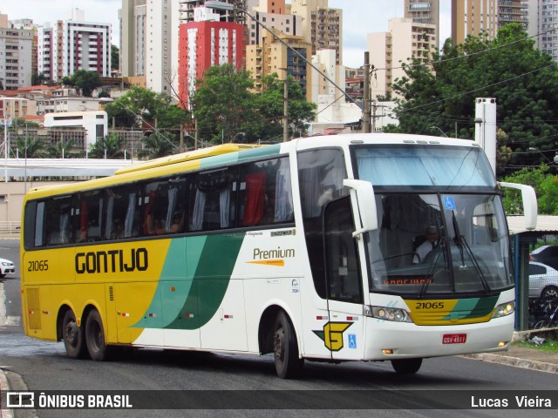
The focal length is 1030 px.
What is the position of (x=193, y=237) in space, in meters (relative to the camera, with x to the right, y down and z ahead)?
(-1.35, 0.44, 16.20)

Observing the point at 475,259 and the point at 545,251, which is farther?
the point at 545,251

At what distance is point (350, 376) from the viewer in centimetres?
1456

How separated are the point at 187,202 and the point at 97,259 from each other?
11.7 ft

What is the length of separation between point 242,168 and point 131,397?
4.10 metres

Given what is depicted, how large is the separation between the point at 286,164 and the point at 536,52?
60.4m

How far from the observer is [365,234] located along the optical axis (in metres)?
12.6

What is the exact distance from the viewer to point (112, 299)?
18.8 m

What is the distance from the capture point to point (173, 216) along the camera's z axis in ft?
55.2

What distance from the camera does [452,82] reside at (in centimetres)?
7419

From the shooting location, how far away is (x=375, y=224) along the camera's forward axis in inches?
470

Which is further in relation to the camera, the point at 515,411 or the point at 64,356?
the point at 64,356

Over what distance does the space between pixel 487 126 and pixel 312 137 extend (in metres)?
21.9

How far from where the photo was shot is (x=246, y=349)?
14828 mm

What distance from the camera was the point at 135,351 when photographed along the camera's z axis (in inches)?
861

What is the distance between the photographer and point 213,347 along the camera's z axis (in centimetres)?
1569

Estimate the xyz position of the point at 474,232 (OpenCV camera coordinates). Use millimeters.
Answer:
(2460, 301, 12969)

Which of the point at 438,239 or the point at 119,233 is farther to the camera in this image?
the point at 119,233

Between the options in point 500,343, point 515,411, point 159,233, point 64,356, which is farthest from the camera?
point 64,356

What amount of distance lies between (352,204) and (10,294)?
31.8 metres

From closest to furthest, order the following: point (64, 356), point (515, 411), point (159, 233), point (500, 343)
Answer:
point (515, 411) → point (500, 343) → point (159, 233) → point (64, 356)

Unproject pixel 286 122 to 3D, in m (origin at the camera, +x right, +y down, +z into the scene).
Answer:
(0.32, -3.71, 44.16)

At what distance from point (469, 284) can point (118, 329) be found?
806cm
